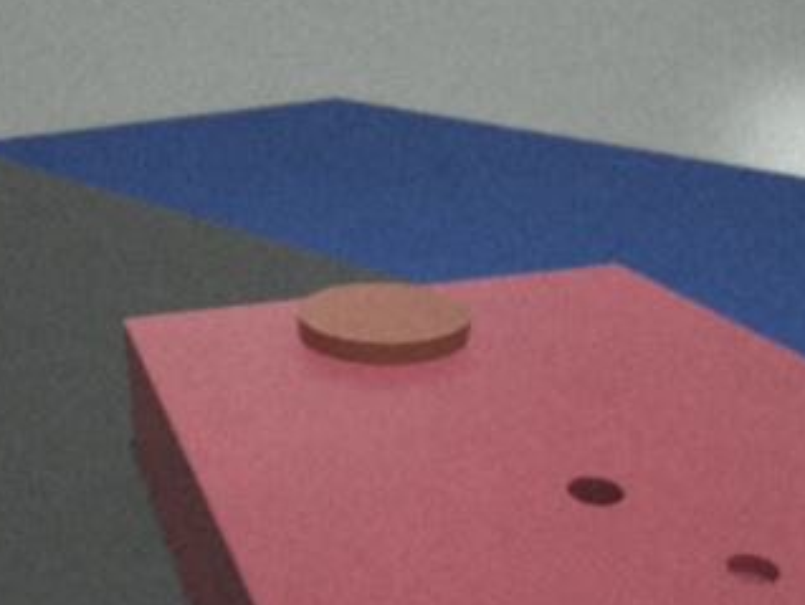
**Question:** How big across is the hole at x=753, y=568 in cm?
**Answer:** 1.0

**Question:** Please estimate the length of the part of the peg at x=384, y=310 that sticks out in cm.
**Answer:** 0.7

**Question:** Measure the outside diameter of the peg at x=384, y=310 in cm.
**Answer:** 5.1

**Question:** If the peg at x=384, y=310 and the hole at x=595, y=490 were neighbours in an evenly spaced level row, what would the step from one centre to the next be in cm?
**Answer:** 10.2

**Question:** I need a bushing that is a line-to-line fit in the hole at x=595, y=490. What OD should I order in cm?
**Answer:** 1.2

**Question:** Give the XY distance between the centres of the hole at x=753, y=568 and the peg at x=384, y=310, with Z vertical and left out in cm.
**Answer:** 13.9

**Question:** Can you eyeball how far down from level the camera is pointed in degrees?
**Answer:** 20

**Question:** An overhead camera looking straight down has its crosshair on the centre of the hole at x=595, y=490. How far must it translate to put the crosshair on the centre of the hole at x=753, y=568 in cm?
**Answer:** 3.7

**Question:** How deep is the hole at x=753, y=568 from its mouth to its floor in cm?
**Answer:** 0.4

